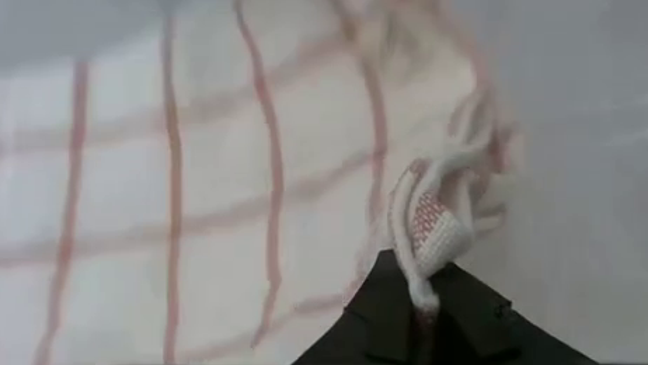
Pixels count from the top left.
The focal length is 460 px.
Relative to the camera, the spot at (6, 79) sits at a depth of 29.8 centimetres.
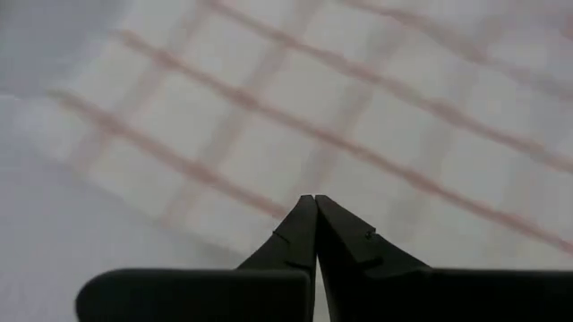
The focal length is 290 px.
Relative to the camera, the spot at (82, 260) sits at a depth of 17.1 centimetres.
